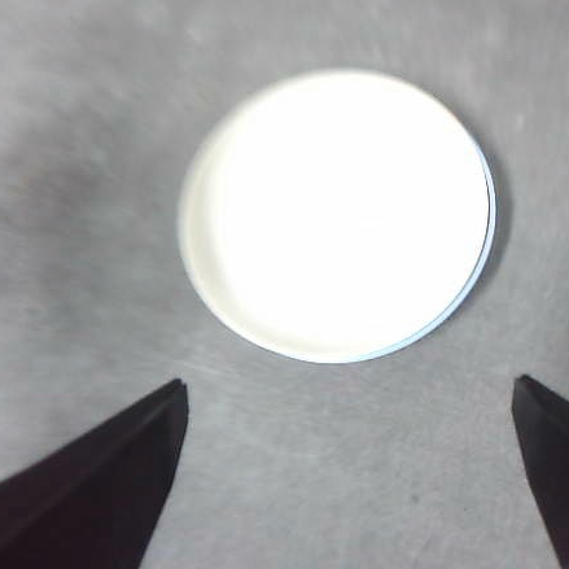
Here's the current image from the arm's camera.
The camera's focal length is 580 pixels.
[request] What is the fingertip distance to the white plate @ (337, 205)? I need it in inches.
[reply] ~11.7 in
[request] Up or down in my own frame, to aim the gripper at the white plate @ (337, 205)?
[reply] down
